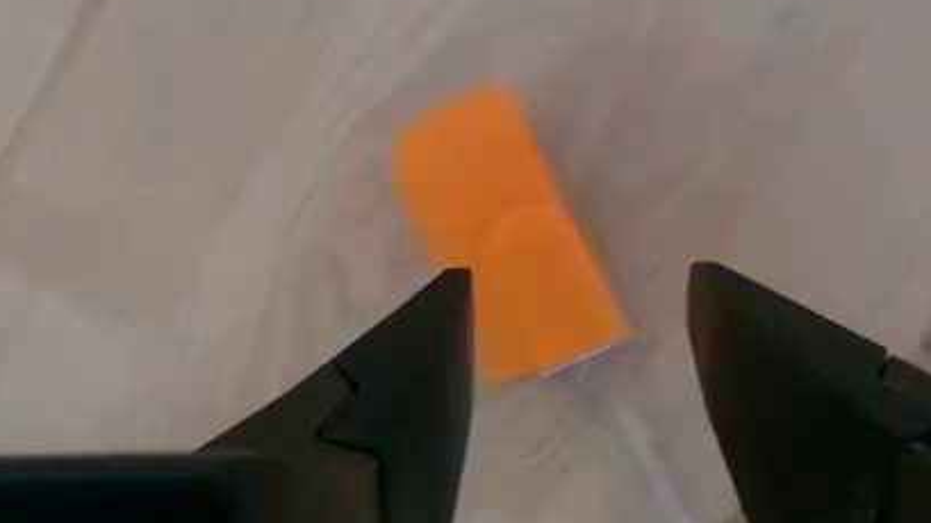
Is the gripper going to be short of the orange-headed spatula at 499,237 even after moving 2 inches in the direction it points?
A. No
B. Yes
A.

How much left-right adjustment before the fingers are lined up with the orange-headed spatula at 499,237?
Left by 0.5 inches

